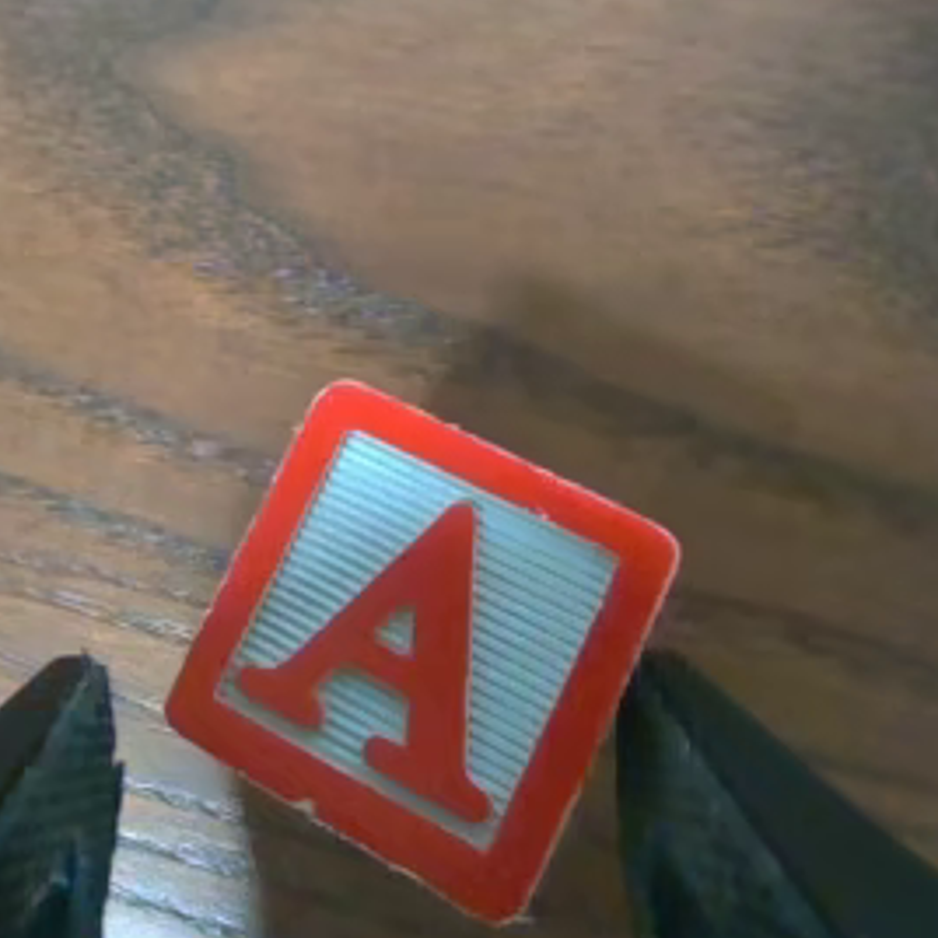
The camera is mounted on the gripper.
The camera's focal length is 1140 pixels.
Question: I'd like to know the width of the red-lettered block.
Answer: roughly 2.8 centimeters

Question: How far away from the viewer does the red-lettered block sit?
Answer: Roughly 7.8 centimeters from the viewpoint.

